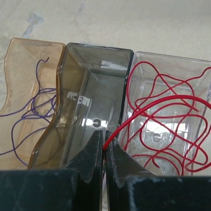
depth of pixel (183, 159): 0.242 meters.
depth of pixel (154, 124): 0.259 meters.
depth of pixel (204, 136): 0.242 meters.
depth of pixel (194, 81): 0.259 meters.
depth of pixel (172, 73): 0.266 meters.
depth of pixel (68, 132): 0.284 meters.
